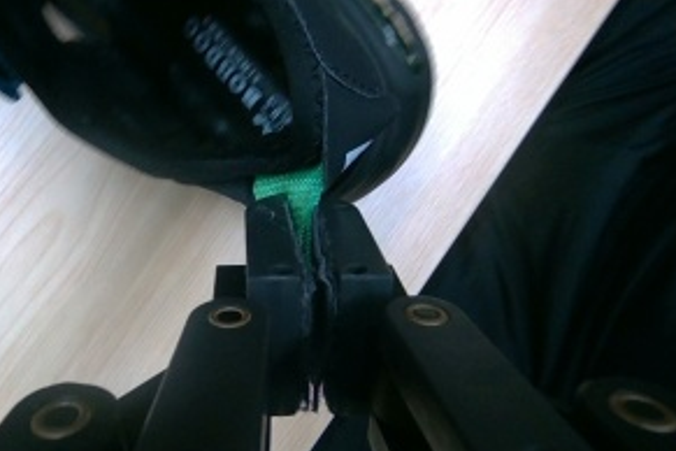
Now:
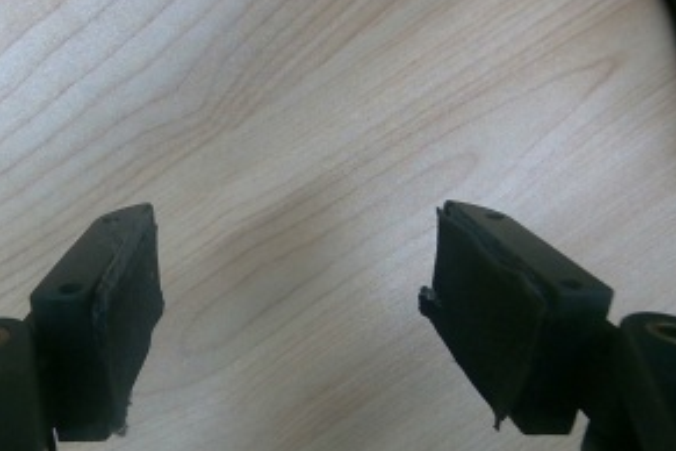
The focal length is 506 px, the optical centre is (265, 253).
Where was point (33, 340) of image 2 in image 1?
on the gripper
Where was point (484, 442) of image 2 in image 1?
hidden
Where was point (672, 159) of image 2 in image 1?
hidden
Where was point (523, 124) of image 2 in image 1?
[86, 177]
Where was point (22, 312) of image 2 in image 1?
out of view
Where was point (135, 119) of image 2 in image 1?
out of view
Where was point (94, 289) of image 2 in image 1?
on the gripper
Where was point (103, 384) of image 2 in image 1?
on the gripper
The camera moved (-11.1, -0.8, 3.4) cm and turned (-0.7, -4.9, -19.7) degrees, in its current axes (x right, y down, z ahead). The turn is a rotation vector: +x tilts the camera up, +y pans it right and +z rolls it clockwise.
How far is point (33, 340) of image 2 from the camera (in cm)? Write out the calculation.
Same point in image 1: it moves with the camera, so can't triangulate
Depth: about 7.4 cm
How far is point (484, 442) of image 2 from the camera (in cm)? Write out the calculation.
Same point in image 1: hidden, so can't triangulate
Depth: about 15.9 cm
